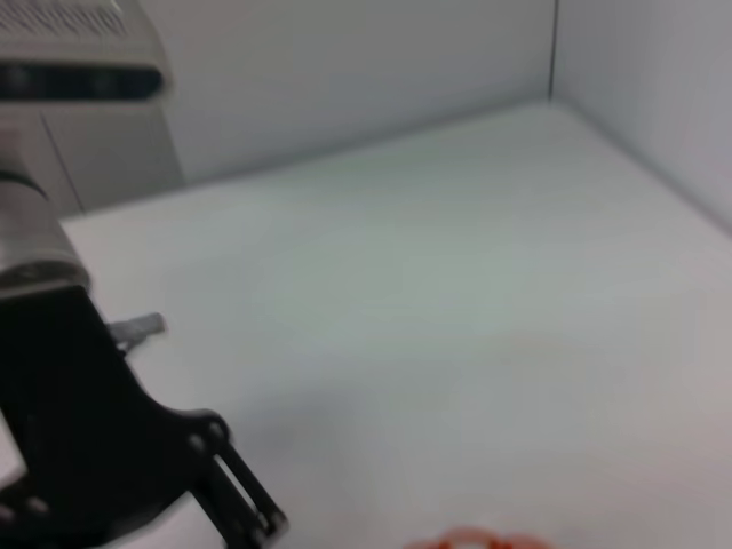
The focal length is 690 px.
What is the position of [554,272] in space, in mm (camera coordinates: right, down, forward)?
(143, -3, 550)

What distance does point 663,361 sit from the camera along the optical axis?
1.529 feet

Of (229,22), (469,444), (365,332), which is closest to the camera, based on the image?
(469,444)

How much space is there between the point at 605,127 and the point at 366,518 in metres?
0.488

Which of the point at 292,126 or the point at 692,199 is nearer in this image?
the point at 692,199

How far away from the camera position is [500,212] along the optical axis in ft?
2.050

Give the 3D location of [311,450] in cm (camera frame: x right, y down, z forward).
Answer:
(-3.9, 11.0, 43.9)

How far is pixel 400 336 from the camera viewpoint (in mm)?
511

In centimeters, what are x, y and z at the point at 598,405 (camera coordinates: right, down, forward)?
(14.3, 8.2, 44.3)

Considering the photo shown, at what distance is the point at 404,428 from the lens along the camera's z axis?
444mm

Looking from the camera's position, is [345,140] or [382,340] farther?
[345,140]

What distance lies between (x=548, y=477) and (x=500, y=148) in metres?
0.399

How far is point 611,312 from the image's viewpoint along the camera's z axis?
508mm

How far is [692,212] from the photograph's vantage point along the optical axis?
0.595 meters

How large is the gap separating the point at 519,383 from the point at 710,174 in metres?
0.262

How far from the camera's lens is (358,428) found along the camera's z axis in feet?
1.472

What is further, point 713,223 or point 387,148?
point 387,148

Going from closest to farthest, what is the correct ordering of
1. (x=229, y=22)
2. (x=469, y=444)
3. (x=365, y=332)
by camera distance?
(x=469, y=444) → (x=365, y=332) → (x=229, y=22)

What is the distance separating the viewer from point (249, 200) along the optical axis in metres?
0.688

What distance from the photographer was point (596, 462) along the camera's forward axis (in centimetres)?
41.0

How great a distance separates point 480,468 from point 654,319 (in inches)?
7.12

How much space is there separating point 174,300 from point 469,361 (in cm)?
25.2
